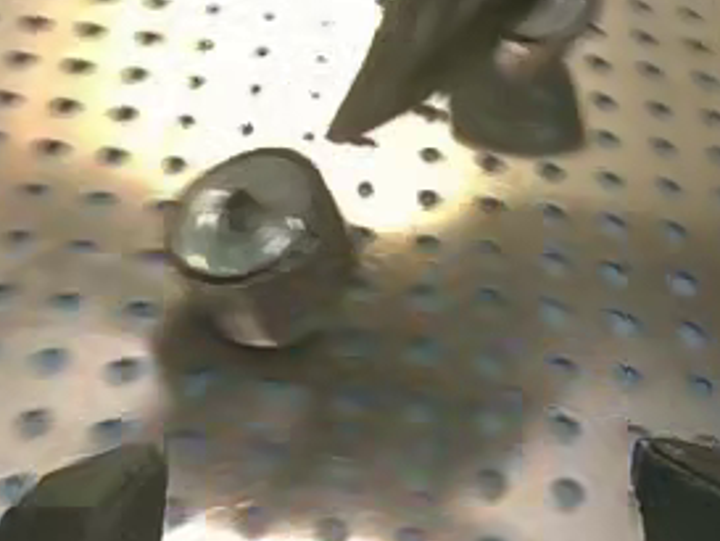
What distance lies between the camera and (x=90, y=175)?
0.810 feet

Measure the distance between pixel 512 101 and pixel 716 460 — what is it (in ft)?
0.61

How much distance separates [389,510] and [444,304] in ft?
0.17

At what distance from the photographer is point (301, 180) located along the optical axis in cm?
21.3

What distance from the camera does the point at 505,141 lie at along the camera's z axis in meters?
0.27

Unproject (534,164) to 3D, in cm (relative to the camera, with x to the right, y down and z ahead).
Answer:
(4.2, -2.5, 25.9)

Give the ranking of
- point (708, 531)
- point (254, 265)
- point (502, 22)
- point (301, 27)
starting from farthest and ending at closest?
point (301, 27) → point (254, 265) → point (502, 22) → point (708, 531)

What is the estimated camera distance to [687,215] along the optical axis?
253mm

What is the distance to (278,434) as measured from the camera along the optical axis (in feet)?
0.66

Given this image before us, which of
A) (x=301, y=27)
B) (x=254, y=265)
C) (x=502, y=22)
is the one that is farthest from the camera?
(x=301, y=27)

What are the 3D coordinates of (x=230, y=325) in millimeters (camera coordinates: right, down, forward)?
(-27, 12, 214)

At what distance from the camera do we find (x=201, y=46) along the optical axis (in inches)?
11.20

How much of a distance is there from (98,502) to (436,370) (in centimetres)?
13.8

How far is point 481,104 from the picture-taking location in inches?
10.77

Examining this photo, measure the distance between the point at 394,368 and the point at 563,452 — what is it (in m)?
0.04

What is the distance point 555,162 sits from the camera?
0.26 metres

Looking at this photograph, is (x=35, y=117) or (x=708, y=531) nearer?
(x=708, y=531)

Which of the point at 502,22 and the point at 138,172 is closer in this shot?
the point at 502,22

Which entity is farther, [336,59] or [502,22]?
[336,59]

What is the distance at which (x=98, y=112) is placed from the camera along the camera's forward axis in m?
0.26

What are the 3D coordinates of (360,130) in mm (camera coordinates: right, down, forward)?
(0, -21, 165)

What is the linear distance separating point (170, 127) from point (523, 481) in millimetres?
126

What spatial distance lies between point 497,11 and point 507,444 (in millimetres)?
88
